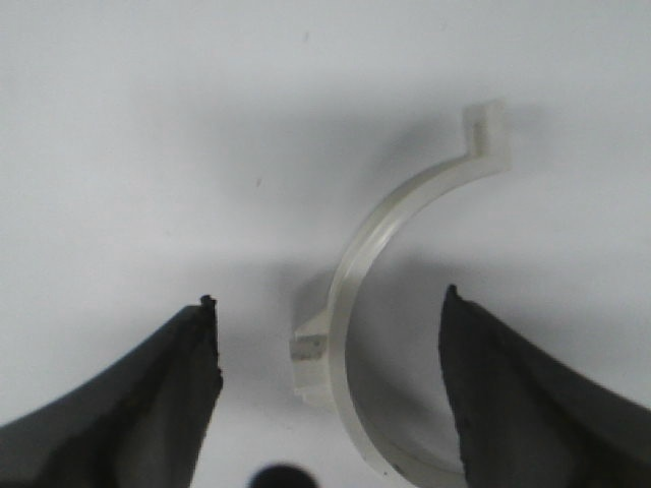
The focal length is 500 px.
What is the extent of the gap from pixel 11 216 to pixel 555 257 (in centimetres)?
18.4

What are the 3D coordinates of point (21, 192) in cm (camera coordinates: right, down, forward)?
(-9.8, -0.9, 16.2)

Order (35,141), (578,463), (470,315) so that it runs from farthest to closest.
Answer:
(35,141), (470,315), (578,463)

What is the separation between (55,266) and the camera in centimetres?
16.5

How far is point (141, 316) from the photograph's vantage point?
0.554ft

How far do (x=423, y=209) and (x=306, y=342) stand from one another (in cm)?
6.0

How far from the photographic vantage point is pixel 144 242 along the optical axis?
166 mm

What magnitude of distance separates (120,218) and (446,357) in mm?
111

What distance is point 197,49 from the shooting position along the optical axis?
160 mm

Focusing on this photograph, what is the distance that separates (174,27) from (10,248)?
0.291 ft

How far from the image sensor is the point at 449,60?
16.6cm

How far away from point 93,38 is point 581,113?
162mm

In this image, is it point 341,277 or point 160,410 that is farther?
point 341,277

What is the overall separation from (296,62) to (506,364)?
0.375 ft

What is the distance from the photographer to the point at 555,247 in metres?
0.177

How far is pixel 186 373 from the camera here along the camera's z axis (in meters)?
0.098

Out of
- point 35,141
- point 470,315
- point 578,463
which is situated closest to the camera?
point 578,463

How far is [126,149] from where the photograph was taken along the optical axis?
163mm

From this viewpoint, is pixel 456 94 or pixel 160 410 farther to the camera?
pixel 456 94

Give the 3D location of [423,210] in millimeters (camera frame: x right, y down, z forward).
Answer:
(33, -4, 171)

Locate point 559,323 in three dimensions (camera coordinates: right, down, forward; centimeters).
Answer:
(8.4, 3.7, 18.0)

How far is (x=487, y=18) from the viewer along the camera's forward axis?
165mm

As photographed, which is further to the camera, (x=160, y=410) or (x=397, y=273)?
(x=397, y=273)
